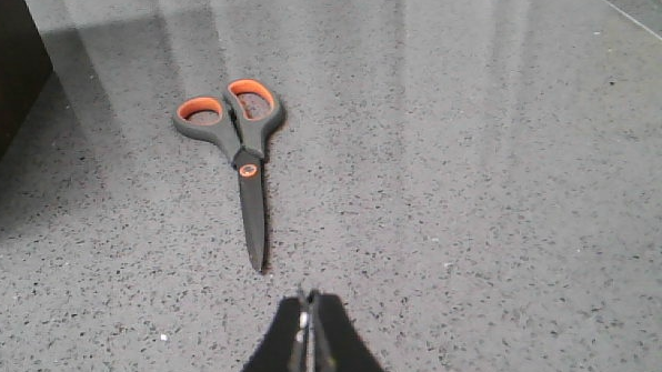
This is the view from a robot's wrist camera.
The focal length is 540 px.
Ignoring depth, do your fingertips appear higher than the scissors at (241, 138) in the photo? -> No
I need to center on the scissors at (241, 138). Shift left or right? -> Left
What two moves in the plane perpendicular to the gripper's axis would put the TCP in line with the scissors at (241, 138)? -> Left by 1.8 inches / down by 1.2 inches
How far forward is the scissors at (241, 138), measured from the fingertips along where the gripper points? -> Approximately 10.5 inches
